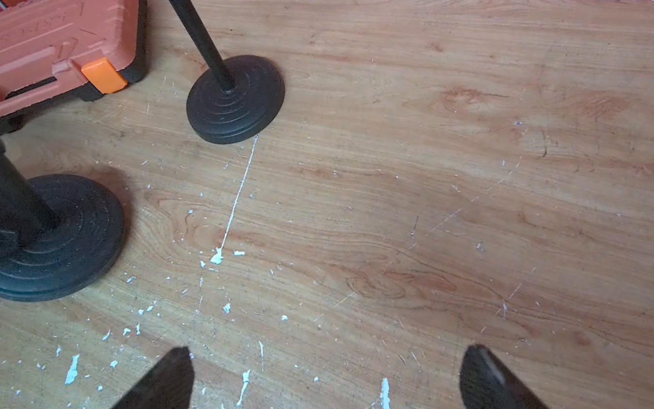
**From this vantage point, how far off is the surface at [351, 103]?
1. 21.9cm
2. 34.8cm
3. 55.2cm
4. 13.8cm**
2.

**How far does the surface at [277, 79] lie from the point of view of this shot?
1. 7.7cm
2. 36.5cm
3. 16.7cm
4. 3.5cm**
2.

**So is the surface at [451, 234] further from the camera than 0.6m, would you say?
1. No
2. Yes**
1.

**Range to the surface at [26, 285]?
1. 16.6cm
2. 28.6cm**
2.

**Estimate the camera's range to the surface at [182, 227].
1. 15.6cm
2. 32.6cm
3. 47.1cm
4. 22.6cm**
2.

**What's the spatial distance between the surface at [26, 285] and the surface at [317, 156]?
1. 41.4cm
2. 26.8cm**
2.

